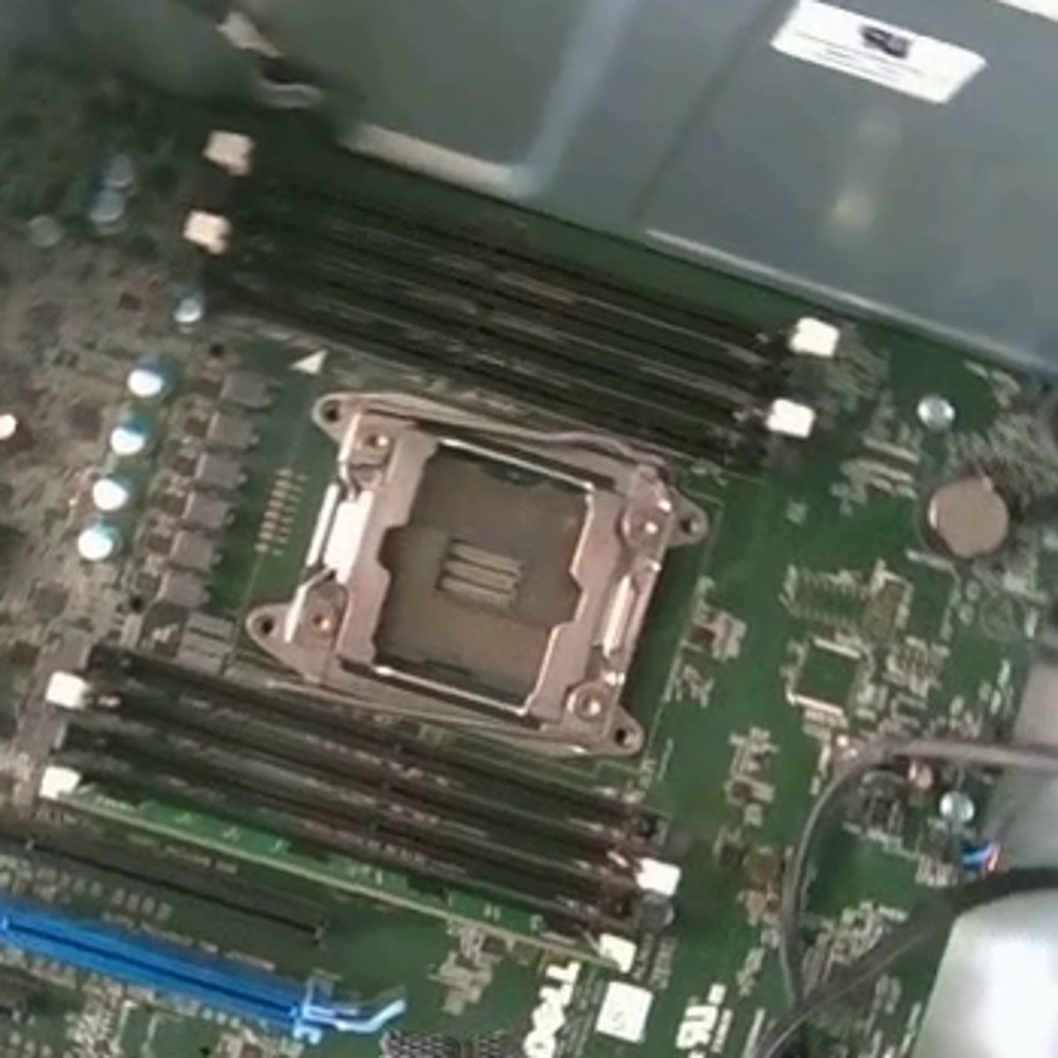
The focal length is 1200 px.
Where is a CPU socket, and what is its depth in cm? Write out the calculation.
Position in the image: (486, 556)
Edge pixels: (317, 532), (647, 609)
Apparent size = √((647 - 317)² + (609 - 532)²) = 339 px
Physical size ≈ 8.4 cm
Depth = focal length × physical size / apparent size = 1200 × 8.4 / 339 = 29.7 cm
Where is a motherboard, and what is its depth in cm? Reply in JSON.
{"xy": [398, 574], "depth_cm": 29.8}
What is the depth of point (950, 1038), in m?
0.324
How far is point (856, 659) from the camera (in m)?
0.304
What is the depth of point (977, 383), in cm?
30.5
